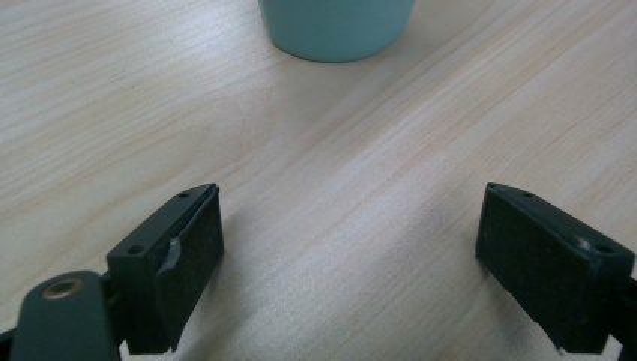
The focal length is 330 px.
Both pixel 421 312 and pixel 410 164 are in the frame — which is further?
pixel 410 164

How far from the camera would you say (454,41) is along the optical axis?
0.494 feet

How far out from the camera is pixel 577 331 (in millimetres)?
62

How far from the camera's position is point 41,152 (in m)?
0.120

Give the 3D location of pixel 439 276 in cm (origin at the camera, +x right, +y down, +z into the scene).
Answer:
(3.7, 2.9, 10.0)

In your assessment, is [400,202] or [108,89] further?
[108,89]

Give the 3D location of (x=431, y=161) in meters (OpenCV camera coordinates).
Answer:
(0.041, -0.007, 0.119)

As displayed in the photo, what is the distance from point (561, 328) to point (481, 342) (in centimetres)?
3.1

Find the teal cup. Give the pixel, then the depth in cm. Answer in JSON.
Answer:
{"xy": [335, 24], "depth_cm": 12.4}

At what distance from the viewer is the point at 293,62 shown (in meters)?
0.143

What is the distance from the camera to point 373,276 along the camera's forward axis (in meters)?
0.100

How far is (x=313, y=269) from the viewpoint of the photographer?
101 mm

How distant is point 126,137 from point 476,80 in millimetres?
144

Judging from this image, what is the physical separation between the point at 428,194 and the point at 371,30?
2.73 inches

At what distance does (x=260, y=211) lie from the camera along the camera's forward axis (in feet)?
0.361

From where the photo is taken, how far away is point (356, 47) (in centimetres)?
13.6

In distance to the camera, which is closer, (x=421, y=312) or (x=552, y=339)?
(x=552, y=339)

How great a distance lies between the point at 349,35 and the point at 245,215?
8.1cm
